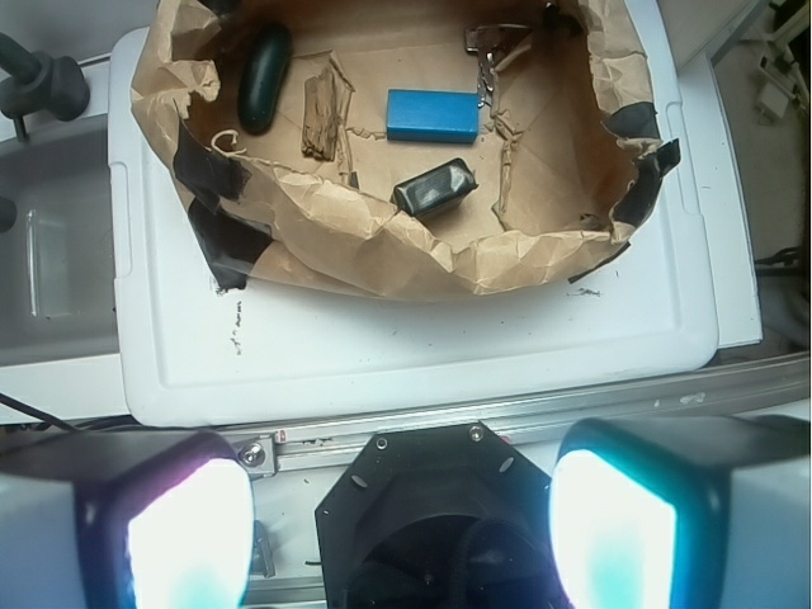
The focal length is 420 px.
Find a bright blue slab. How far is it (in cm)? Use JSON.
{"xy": [433, 114], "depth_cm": 27.9}
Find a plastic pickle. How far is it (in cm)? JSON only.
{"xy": [264, 76], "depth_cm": 27.6}
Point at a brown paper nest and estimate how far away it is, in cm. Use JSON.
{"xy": [368, 241], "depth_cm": 17.4}
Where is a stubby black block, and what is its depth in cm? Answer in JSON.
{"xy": [435, 188], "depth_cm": 25.3}
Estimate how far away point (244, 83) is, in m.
0.278
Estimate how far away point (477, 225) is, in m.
0.287
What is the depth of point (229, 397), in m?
0.286
